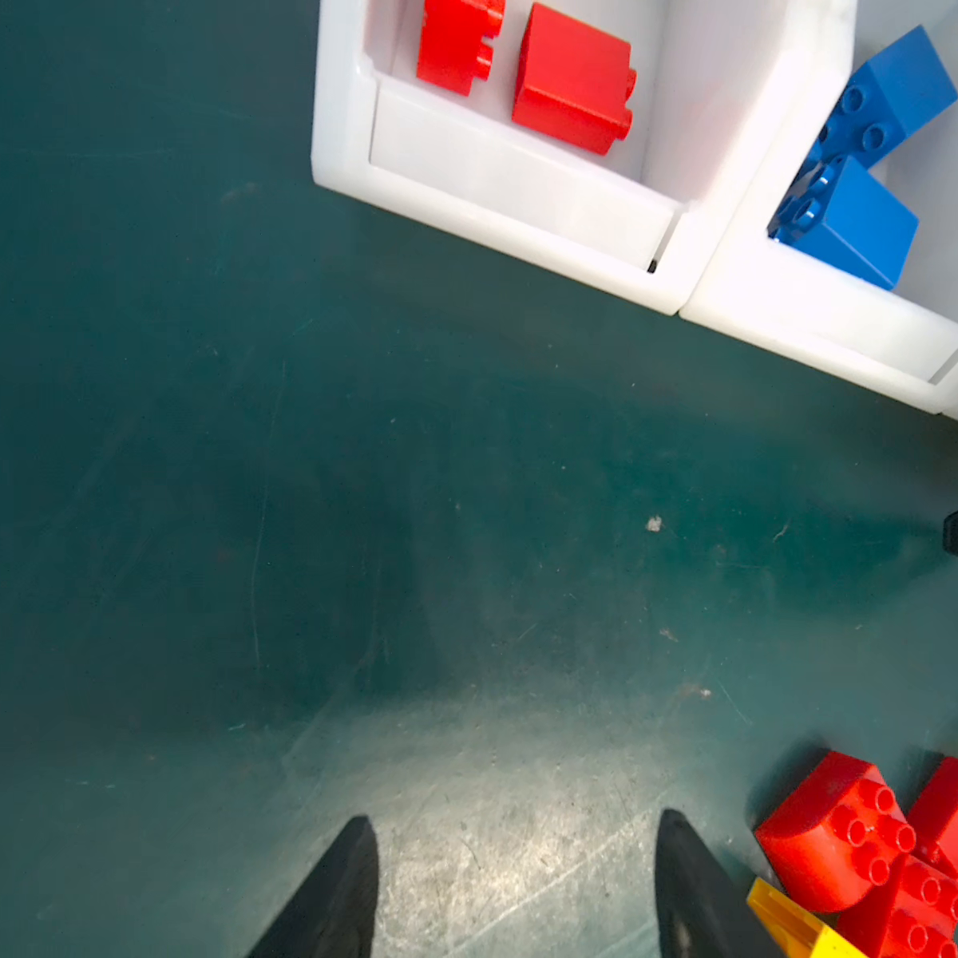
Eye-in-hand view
1. If the blue lego @ [900, 91] gets towed away from the middle of the image, which side goes first, right or left?
[1] left [2] right
2
2. If the robot grabbed the red lego @ [575, 81] when it meant to grab the blue lego @ [900, 91], did it err to the right or left?
[1] right [2] left
2
